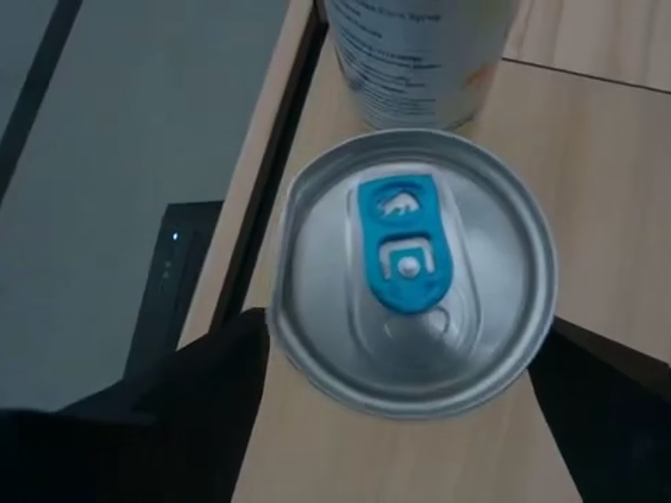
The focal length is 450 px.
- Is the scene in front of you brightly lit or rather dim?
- Rather dim
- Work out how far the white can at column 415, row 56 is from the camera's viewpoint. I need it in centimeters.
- 11.5 cm
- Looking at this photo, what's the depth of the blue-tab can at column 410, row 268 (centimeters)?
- 7.6 cm
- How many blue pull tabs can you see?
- I can see one blue pull tab.
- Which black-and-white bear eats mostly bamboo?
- The giant panda
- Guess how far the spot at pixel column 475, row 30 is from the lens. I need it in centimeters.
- 10.8 cm
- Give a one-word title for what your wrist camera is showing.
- Drinks
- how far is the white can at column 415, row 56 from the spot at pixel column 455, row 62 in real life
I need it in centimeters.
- 1.2 cm
